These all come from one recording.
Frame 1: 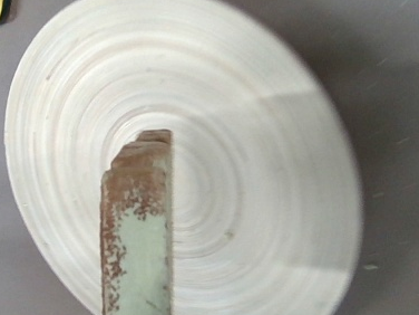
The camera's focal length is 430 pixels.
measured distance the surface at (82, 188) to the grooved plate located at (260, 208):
6 in
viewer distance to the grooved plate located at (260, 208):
12 in
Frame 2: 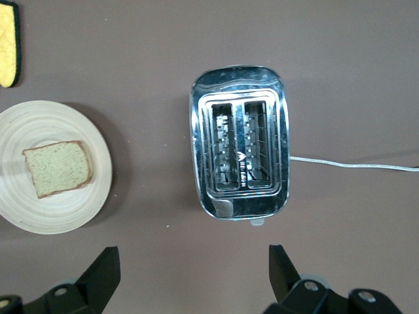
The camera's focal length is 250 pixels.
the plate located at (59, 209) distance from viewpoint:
23 in
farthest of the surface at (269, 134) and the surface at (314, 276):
the surface at (314, 276)
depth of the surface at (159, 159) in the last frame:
23 in
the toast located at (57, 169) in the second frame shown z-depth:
23 in
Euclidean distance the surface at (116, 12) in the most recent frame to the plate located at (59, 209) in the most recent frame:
18 in
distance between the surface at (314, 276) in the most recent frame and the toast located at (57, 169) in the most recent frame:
26 in
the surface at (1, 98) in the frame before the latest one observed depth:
16 in
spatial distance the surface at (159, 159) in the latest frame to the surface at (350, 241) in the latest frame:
20 in
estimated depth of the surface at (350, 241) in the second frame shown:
24 in
